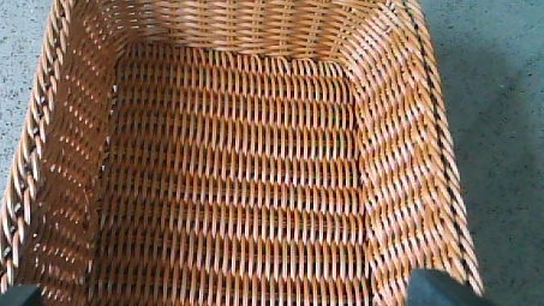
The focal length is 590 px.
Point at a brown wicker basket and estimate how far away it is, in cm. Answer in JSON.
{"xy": [232, 187], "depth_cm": 37.7}
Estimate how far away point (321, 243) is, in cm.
36.5
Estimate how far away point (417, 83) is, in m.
0.372
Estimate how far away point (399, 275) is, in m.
0.339
